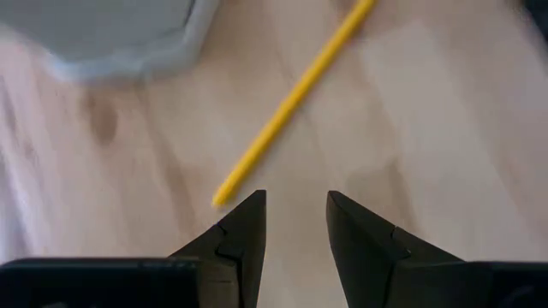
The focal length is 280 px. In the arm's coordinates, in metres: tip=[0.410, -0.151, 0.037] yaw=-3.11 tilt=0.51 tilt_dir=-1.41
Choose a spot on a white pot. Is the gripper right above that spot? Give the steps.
White pot: pixel (120, 34)
Spot straight below the gripper: (300, 203)
Error right in the image ≈ -0.081 m
Error up in the image ≈ 0.077 m
Image right, in the arm's axes = (cos(yaw), sin(yaw)) = (cos(-3.11), sin(-3.11)) = (-1.000, -0.032)
Image up, in the arm's axes = (-sin(yaw), cos(yaw)) = (0.032, -1.000)
Move = error right × image right + error up × image up = -0.081 × (-1.000, -0.032) + 0.077 × (0.032, -1.000) = (0.083, -0.074) m
Goal = tip + move = (0.410, -0.151) + (0.083, -0.074) = (0.493, -0.225) m
Distance to move = √(0.083² + (-0.074)²) = 0.111 m
Lined up (within 0.02 m)? 0.111 ≥ 0.02, so no
